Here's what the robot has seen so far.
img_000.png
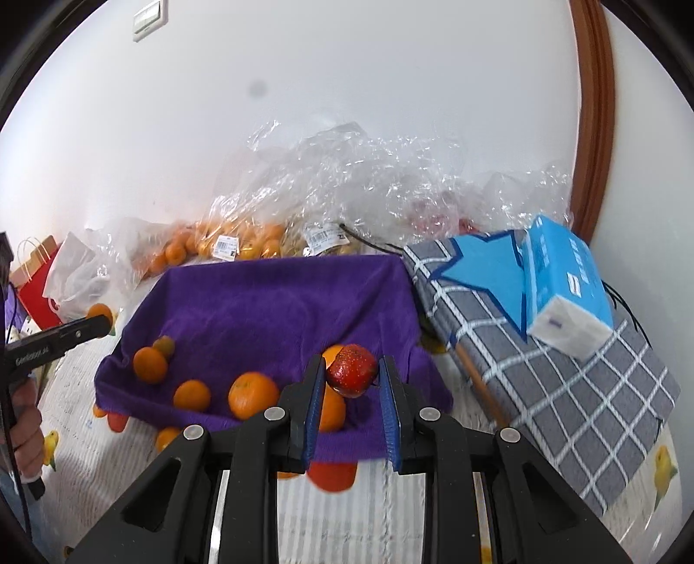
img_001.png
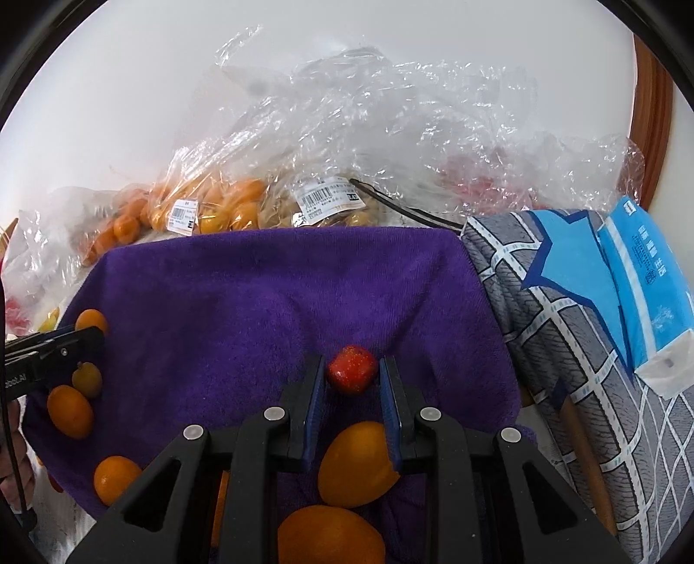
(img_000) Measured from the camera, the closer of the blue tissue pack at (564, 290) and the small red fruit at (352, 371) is the small red fruit.
